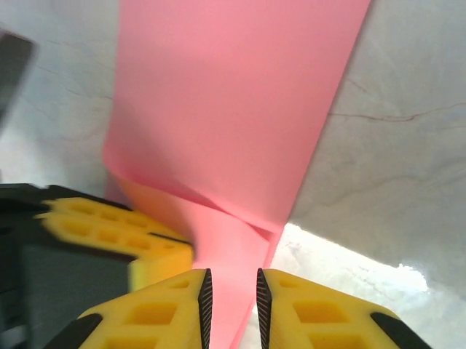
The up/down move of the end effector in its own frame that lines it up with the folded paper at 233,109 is 5 centimeters up.
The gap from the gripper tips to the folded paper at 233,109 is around 6 centimeters.
